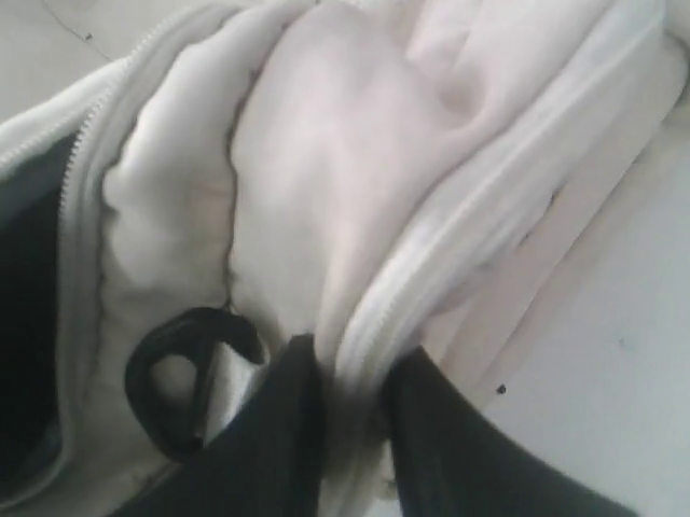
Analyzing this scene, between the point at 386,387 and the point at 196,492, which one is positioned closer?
the point at 196,492

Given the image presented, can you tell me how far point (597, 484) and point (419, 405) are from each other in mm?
159

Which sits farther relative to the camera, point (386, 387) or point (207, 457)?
point (386, 387)

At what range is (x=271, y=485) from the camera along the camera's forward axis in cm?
6.6

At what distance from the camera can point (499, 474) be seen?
66 mm

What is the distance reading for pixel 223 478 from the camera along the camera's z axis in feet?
0.221

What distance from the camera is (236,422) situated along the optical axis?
8.3cm

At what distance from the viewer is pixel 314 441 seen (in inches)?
3.89

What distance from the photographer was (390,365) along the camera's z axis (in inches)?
3.97

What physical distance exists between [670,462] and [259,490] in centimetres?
19.2

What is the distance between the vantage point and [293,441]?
0.078m

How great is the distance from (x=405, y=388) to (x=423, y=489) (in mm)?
23

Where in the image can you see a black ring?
(163,372)

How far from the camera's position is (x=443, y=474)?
0.219 feet

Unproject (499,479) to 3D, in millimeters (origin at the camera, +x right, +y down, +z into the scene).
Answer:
(19, 30, 65)

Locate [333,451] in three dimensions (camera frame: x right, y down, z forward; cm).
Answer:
(-0.2, 4.1, 10.1)
